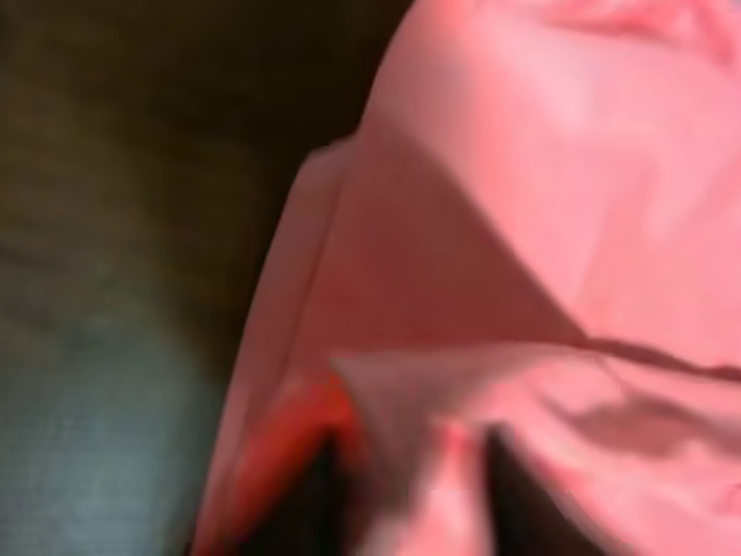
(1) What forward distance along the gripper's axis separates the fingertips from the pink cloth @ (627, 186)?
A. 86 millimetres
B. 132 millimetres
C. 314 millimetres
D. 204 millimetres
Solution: B
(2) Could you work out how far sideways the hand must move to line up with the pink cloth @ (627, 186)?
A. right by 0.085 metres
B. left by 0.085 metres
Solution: A
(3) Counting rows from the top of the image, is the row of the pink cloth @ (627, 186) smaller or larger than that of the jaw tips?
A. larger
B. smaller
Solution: B
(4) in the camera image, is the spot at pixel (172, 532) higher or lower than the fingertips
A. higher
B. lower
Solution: B
